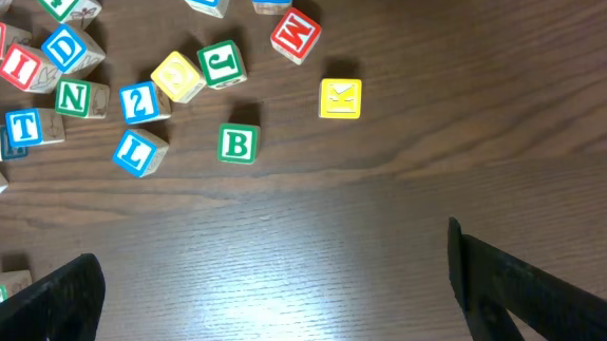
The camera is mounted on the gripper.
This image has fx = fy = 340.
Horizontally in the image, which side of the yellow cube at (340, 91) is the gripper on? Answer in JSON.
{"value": "left"}

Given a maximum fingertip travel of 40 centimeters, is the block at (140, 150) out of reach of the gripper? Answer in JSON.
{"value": false}

